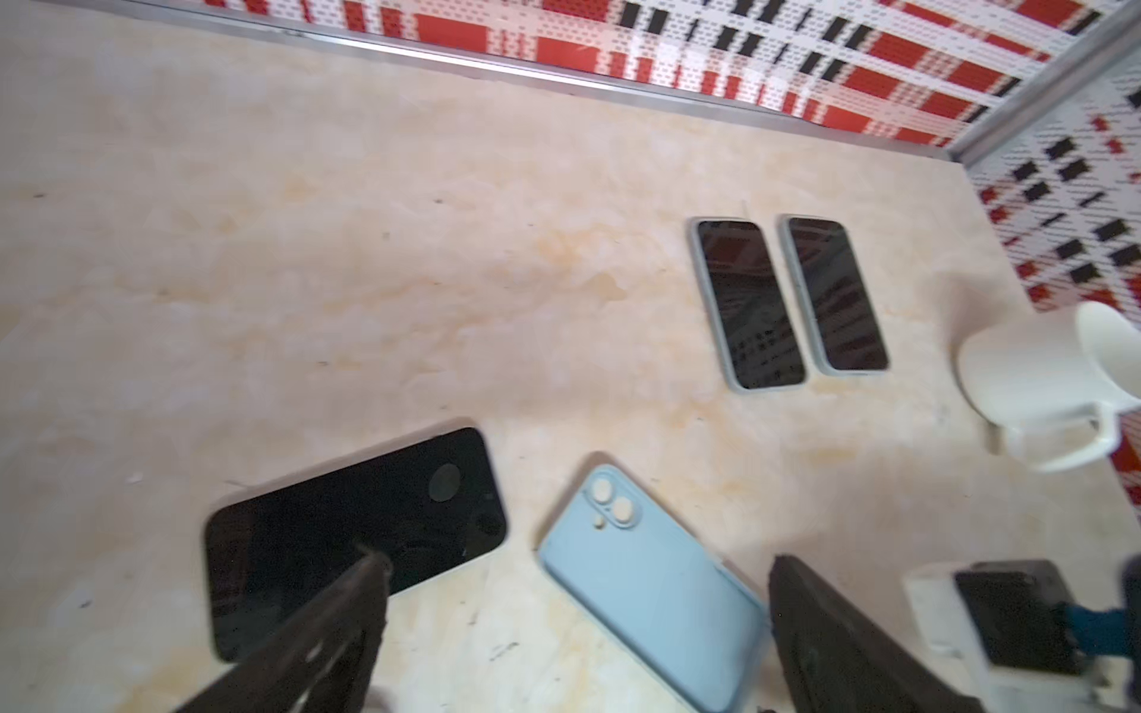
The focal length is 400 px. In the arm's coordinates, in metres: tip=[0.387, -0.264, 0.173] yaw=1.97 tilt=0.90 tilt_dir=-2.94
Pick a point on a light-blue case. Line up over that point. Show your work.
Light-blue case: pixel (643, 577)
Going straight down, the gripper lands at: (508, 558)
Gap right in the image ~ 0.086 m
Gap up in the image ~ -0.011 m
Image right, in the arm's axes = (cos(yaw), sin(yaw)) = (cos(1.97), sin(1.97)) = (-0.389, 0.921)
Image up, in the arm's axes = (-sin(yaw), cos(yaw)) = (-0.921, -0.389)
Move = gap right * image right + gap up * image up = 0.086 * (-0.389, 0.921) + (-0.011) * (-0.921, -0.389) = (-0.023, 0.083) m
Goal = tip + move = (0.387, -0.264) + (-0.023, 0.083) = (0.364, -0.181) m
Distance to move = sqrt((-0.023)**2 + 0.083**2) = 0.086 m
Already lined up (within 0.02 m)? 0.086 >= 0.02, so no
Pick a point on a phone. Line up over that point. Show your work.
Phone: pixel (758, 347)
Going straight down, the gripper lands at: (508, 558)
Gap right in the image ~ 0.189 m
Gap up in the image ~ 0.141 m
Image right, in the arm's axes = (cos(yaw), sin(yaw)) = (cos(1.97), sin(1.97)) = (-0.389, 0.921)
Image up, in the arm's axes = (-sin(yaw), cos(yaw)) = (-0.921, -0.389)
Move = gap right * image right + gap up * image up = 0.189 * (-0.389, 0.921) + 0.141 * (-0.921, -0.389) = (-0.203, 0.119) m
Goal = tip + move = (0.387, -0.264) + (-0.203, 0.119) = (0.184, -0.145) m
Distance to move = sqrt((-0.203)**2 + 0.119**2) = 0.235 m
Already lined up (within 0.02 m)? 0.235 >= 0.02, so no
